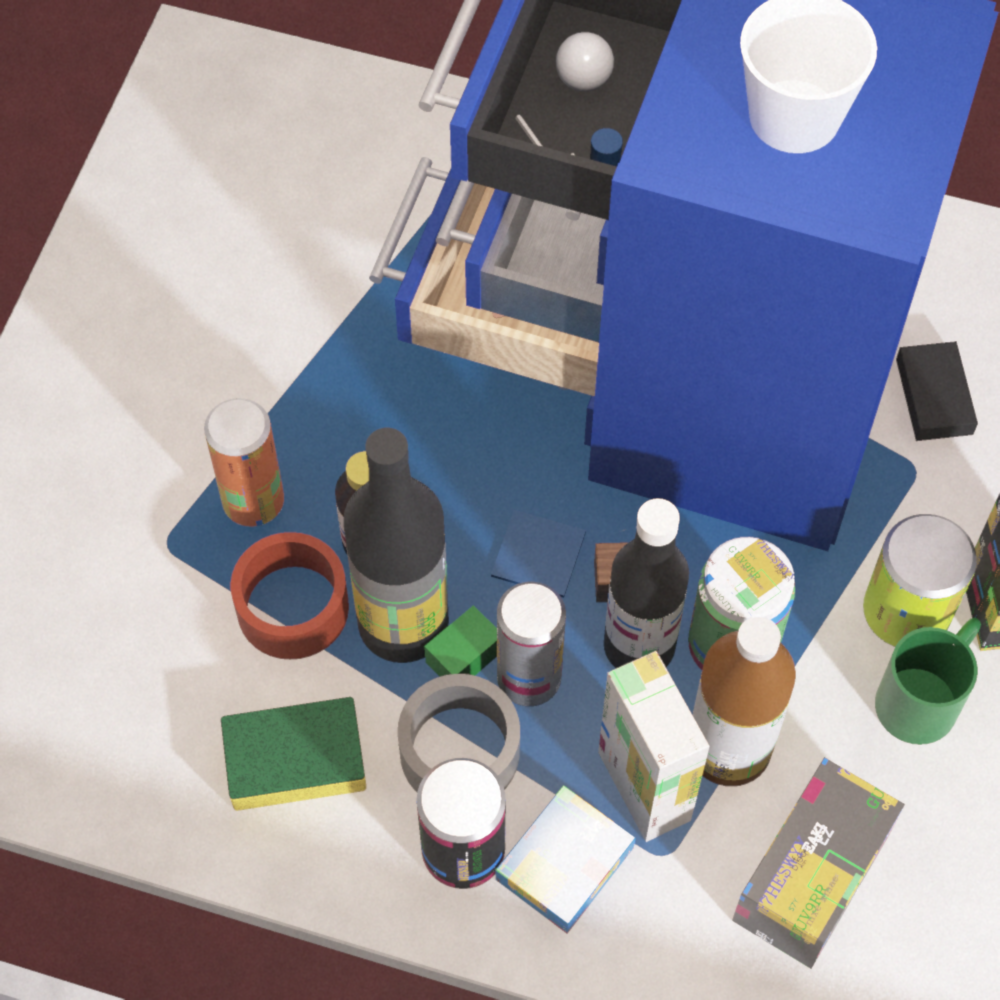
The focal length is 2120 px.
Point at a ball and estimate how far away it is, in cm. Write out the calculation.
Position in the image: (584, 61)
Opposite edges: (564, 82), (605, 41)
Span in pixels = √((605 − 564)² + (82 − 41)²) = 58 px
True span ≈ 4.2 cm
Distance = focal length × true span / span in pixels = 2120 × 4.2 / 58 = 153.5 cm
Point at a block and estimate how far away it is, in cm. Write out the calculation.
Position in the image: (463, 645)
Opposite edges: (446, 628), (481, 669)
Span in pixels = √((481 − 446)² + (669 − 628)²) = 54 px
True span ≈ 4.5 cm
Distance = focal length × true span / span in pixels = 2120 × 4.5 / 54 = 176.7 cm
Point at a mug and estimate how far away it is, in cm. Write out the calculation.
Position in the image: (928, 679)
Opposite edges: (903, 740), (949, 631)
Span in pixels = √((949 − 903)² + (740 − 631)²) = 118 px
True span ≈ 9.8 cm
Distance = focal length × true span / span in pixels = 2120 × 9.8 / 118 = 176.1 cm
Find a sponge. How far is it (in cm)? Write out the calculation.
Position in the image: (293, 753)
Opposite edges: (225, 764), (360, 743)
Span in pixels = √((360 − 225)² + (764 − 743)²) = 137 px
True span ≈ 10.8 cm
Distance = focal length × true span / span in pixels = 2120 × 10.8 / 137 = 167.1 cm
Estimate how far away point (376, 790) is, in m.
1.70
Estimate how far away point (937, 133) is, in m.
1.46
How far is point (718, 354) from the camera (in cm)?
158.8
